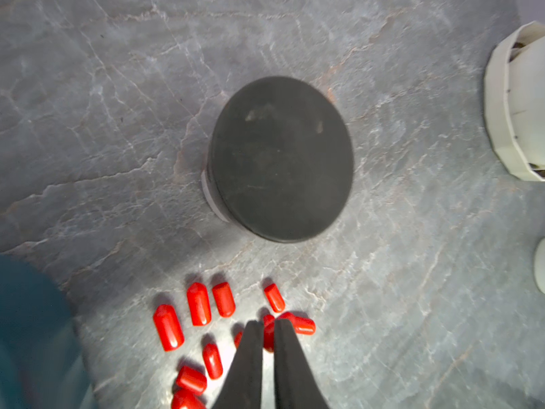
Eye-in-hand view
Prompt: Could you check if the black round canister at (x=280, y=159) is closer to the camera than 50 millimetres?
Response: No

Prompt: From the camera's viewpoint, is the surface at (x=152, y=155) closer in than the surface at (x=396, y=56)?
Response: Yes

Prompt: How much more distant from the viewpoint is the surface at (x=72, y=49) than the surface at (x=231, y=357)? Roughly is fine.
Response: Around 46 millimetres

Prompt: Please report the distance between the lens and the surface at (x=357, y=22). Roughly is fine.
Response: Around 193 millimetres

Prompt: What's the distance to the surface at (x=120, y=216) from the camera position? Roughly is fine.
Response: Around 127 millimetres

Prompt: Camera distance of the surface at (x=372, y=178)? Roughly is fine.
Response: Around 197 millimetres

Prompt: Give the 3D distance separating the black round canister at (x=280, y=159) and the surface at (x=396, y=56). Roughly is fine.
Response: Around 187 millimetres

